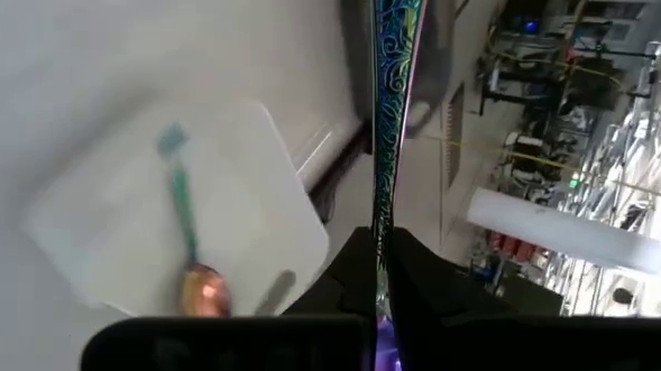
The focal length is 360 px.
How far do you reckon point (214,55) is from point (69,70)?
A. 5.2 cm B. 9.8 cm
B
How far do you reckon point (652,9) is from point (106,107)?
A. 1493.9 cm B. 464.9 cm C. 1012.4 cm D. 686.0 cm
B
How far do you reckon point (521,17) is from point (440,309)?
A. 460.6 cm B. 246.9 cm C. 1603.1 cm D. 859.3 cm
A
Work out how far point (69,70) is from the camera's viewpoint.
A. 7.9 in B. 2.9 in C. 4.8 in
A
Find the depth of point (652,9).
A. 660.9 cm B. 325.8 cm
B
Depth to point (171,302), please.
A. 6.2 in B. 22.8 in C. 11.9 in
C
